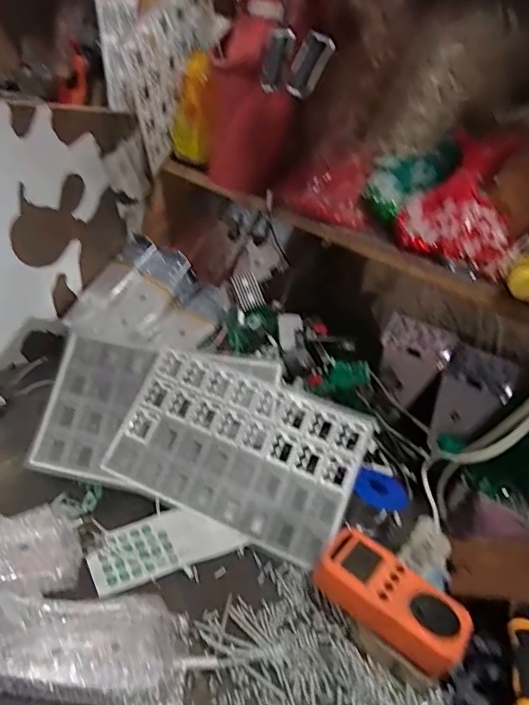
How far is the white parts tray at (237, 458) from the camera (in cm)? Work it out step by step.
Opposite edges: (133, 401), (348, 503)
Real size ≈ 26.9 cm
Size in the image = sqrt((348 - 133)^2 + (503 - 401)^2) = 238 px
Focal length ≈ 490 px
Distance from the camera = focal length * real size / size in the image = 490 * 26.9 / 238 = 55.4 cm
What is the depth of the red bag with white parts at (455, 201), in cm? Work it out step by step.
Opposite edges: (476, 138), (476, 270)
Real size ≈ 13.1 cm
Size in the image = 270 - 138 = 132 px
Distance from the camera = focal length * real size / size in the image = 490 * 13.1 / 132 = 48.6 cm
